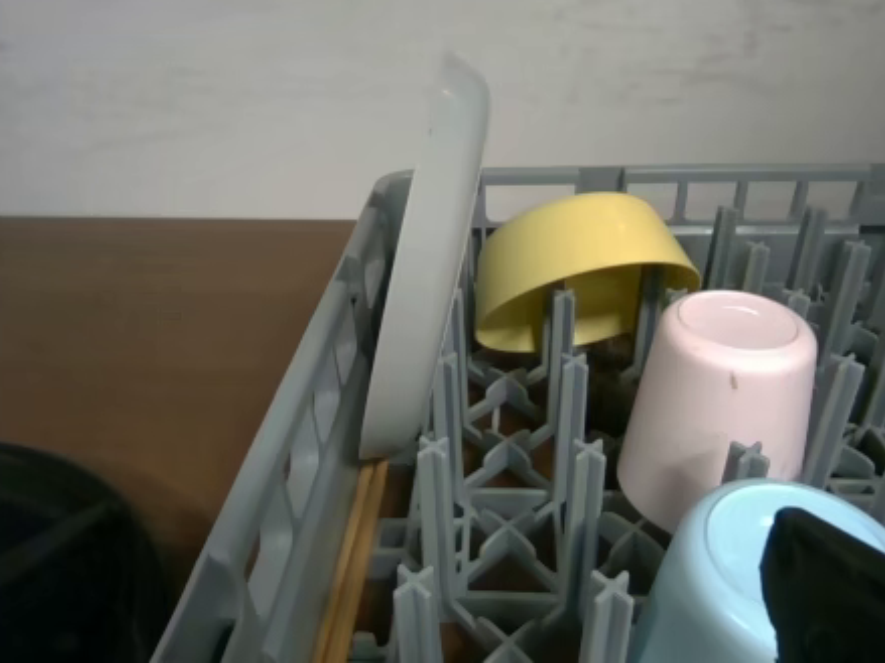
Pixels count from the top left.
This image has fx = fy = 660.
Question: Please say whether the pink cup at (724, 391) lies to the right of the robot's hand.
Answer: yep

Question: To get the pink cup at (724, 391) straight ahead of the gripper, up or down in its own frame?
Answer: You'd move down.

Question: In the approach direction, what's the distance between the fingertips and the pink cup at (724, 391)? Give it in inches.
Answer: 5.2 in along the approach axis.

